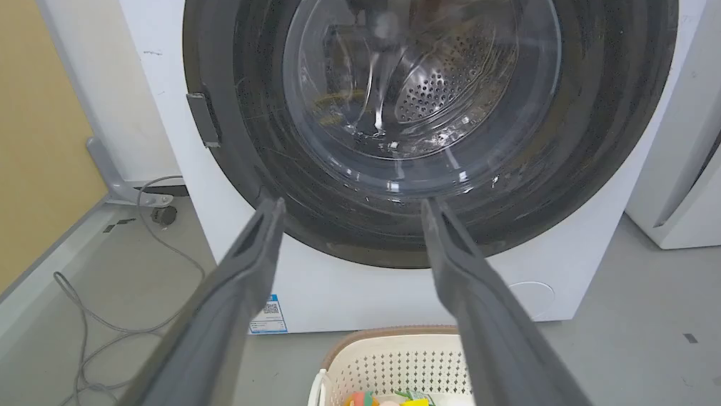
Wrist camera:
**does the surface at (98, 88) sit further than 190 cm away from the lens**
No.

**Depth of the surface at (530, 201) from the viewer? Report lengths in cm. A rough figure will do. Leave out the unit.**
44

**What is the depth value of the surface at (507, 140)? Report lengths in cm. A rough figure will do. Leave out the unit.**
44

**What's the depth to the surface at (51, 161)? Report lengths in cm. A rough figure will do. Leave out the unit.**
82

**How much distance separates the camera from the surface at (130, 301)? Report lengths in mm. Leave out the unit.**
779

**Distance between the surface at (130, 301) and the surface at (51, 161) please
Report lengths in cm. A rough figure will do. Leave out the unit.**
40

